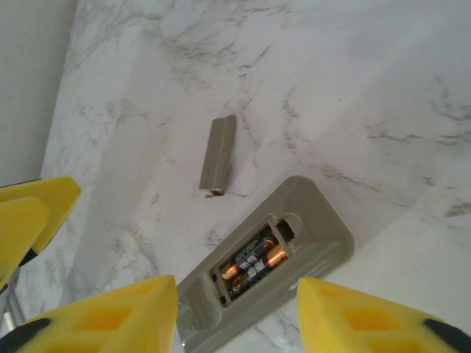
> Which side, right or left, should the arm veer to deliberately nudge the remote control?
A) right
B) left
A
> Placing a thin print of this photo face up on a lightbox and looking down, which side would the remote control appear on: right or left?
A) left
B) right
B
